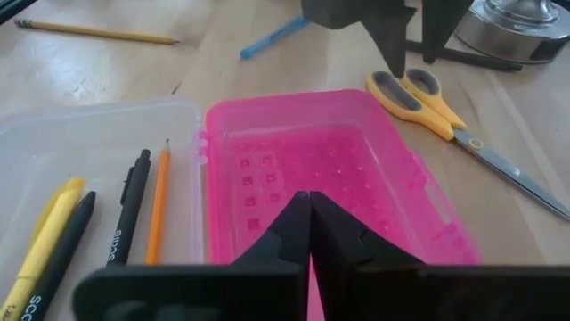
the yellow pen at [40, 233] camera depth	16.5 cm
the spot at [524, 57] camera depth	32.8 cm
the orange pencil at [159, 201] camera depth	18.9 cm
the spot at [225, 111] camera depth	21.7 cm
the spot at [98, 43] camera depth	31.5 cm
